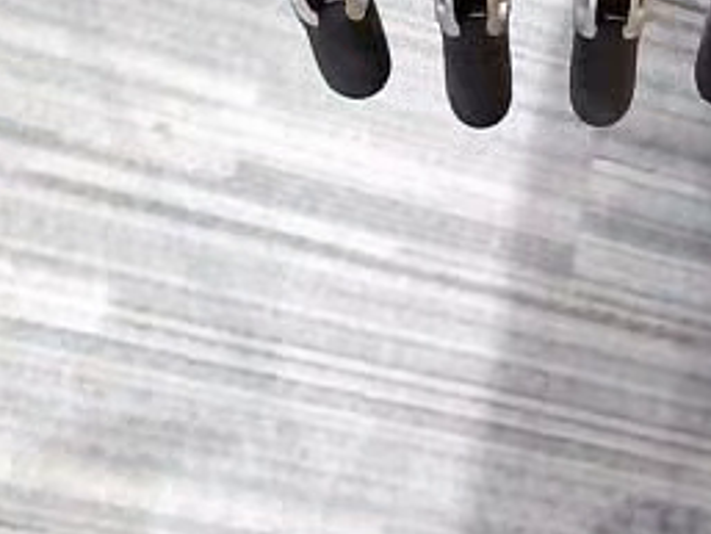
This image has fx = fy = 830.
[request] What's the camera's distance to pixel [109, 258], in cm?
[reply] 70.1 cm
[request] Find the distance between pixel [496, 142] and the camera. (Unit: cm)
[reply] 73.4 cm
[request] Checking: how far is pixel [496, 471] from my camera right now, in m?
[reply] 0.626 m
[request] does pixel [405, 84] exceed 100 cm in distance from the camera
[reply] No
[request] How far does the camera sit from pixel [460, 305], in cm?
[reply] 67.8 cm
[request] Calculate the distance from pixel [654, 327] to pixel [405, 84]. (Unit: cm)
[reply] 30.5 cm
